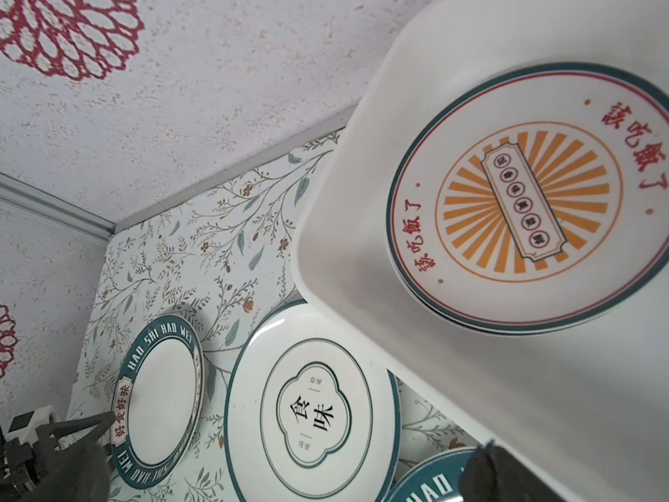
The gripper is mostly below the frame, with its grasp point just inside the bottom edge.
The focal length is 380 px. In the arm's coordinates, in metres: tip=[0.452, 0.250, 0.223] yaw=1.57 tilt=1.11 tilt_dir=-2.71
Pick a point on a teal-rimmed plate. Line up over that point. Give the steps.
Teal-rimmed plate: at (161, 382)
Spot straight below the gripper: (505, 473)
Gap right in the image ≈ -0.378 m
Gap up in the image ≈ 0.090 m
Image right, in the arm's axes = (cos(yaw), sin(yaw)) = (cos(1.57), sin(1.57)) = (0.001, 1.000)
Image up, in the arm's axes = (-sin(yaw), cos(yaw)) = (-1.000, 0.001)
Move = gap right · image right + gap up · image up = -0.378 · (0.001, 1.000) + 0.090 · (-1.000, 0.001) = (-0.090, -0.378) m
New position = tip + move = (0.452, 0.250) + (-0.090, -0.378) = (0.362, -0.128) m
Length of the move = √((-0.090)² + (-0.378)²) = 0.389 m
Lined up before the move (within 0.02 m)? 0.389 ≥ 0.02, so no
